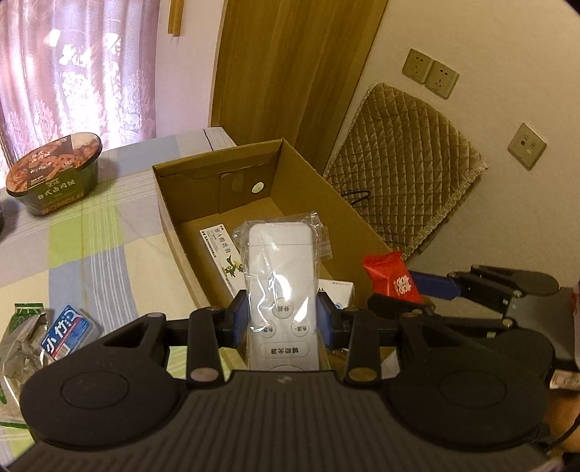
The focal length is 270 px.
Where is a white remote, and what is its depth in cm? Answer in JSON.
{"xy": [282, 338], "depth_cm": 12.9}
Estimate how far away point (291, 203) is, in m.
0.47
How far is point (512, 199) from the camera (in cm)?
53.0
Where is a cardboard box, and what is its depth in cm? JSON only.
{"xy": [204, 190], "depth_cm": 41.0}
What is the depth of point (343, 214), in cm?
36.4
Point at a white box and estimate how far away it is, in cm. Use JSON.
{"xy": [341, 292], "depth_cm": 33.7}
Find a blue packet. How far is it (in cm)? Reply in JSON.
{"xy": [65, 335], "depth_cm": 24.2}
